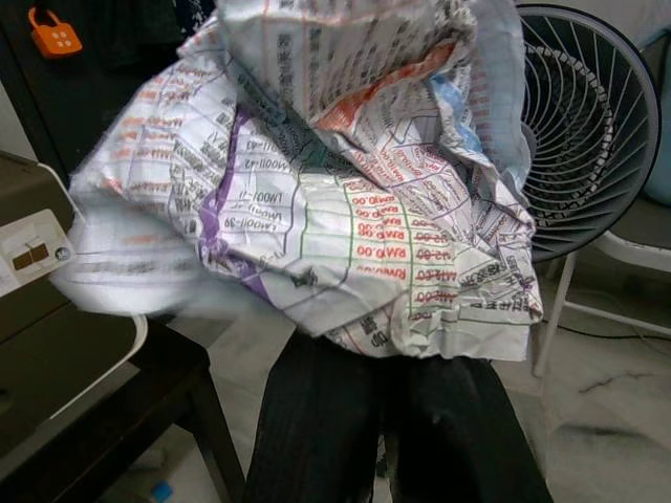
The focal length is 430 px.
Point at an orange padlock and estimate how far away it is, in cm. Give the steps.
Location: (57, 41)
Edge pixels: (35, 40), (67, 23)
Apparent size = sqrt((67 - 35)^2 + (40 - 23)^2) = 36 px
True size ≈ 6.2 cm
Distance from the camera = focal length * true size / apparent size = 430 * 6.2 / 36 = 74.1 cm
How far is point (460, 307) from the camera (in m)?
0.067
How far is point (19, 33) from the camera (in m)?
0.719
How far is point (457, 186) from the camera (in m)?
0.090
